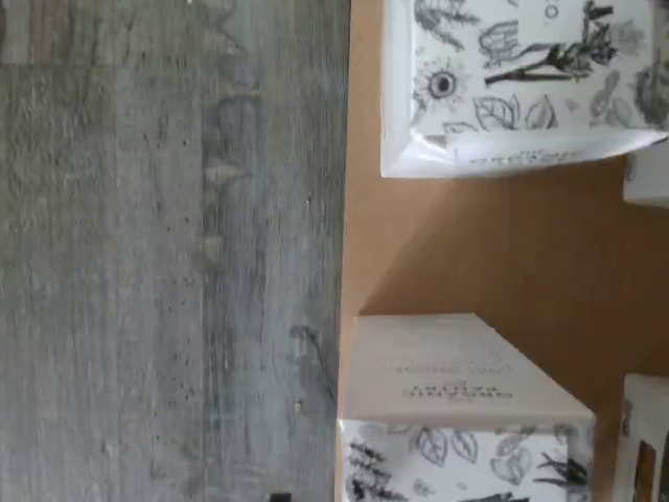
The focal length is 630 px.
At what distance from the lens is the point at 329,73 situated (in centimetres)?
40.1

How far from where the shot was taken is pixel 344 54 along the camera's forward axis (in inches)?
15.76

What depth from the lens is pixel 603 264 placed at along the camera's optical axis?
1.100 ft

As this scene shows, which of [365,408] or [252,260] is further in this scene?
[252,260]

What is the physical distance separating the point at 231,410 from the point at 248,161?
0.164 meters

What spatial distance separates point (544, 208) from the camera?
0.336 metres

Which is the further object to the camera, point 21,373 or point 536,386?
point 21,373

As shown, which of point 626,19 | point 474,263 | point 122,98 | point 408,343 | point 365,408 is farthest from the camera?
point 122,98

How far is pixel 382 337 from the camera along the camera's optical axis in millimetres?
273

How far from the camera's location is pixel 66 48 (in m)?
0.398

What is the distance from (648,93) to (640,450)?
0.223m

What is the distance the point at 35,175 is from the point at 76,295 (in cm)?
8.1

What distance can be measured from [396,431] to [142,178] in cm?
30.3

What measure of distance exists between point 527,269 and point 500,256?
0.016m

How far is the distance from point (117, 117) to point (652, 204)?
316mm

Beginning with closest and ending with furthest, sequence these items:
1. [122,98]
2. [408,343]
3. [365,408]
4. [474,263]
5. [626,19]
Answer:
1. [626,19]
2. [365,408]
3. [408,343]
4. [474,263]
5. [122,98]

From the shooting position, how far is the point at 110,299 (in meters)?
0.411

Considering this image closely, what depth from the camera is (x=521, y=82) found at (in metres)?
0.147

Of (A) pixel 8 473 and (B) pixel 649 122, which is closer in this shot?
(B) pixel 649 122

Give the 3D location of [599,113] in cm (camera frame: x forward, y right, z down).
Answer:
(14.5, 5.9, -3.4)

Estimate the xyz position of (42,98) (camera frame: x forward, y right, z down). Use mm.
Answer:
(400, -190, -103)

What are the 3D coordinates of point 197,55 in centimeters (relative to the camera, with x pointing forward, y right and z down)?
(39.9, -9.2, -13.0)

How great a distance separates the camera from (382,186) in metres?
0.338
